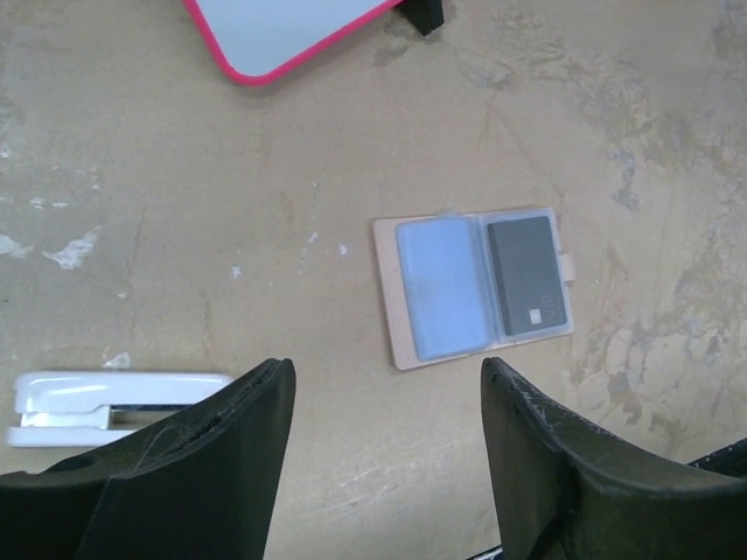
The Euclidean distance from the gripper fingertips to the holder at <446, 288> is eight inches.
